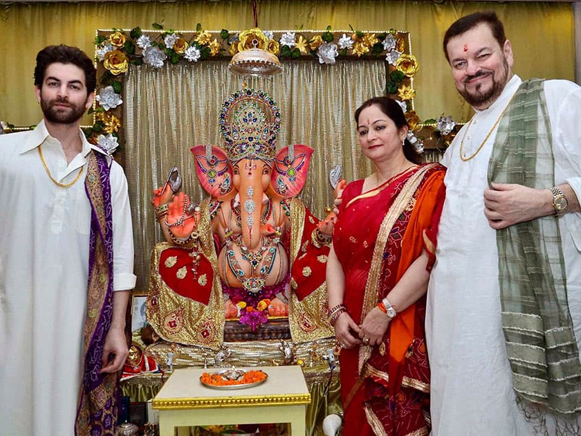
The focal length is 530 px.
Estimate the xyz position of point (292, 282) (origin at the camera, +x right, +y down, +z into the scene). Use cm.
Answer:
(1, 47, 392)

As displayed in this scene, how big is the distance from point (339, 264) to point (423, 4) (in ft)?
11.2

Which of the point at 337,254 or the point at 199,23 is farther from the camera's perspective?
the point at 199,23

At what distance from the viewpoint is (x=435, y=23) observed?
16.3 feet

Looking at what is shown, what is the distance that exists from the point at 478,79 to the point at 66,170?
1.60 meters

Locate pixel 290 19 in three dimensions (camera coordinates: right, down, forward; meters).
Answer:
(0.00, -1.83, 4.89)

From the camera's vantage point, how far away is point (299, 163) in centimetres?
414

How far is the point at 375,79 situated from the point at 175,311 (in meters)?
2.54

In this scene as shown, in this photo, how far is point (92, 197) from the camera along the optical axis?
6.95ft

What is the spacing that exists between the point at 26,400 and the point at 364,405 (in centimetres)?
134

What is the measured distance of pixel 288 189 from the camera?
4.07 metres

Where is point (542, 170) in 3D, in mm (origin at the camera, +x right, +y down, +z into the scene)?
(810, -152, 1708)

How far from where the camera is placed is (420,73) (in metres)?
4.99

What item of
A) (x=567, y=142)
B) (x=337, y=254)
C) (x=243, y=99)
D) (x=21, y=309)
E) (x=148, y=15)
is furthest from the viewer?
(x=148, y=15)

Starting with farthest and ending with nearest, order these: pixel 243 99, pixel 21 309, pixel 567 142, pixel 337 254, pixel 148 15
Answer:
pixel 148 15 → pixel 243 99 → pixel 337 254 → pixel 21 309 → pixel 567 142

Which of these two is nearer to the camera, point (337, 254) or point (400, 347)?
point (400, 347)

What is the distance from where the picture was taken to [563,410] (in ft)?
5.25

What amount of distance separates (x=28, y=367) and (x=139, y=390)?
162cm

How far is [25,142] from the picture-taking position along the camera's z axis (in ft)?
6.93

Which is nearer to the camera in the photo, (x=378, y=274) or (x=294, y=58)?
(x=378, y=274)

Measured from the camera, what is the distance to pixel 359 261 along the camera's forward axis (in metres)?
2.38

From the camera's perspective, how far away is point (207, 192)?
420 cm

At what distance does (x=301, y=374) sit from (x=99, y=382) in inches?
42.5
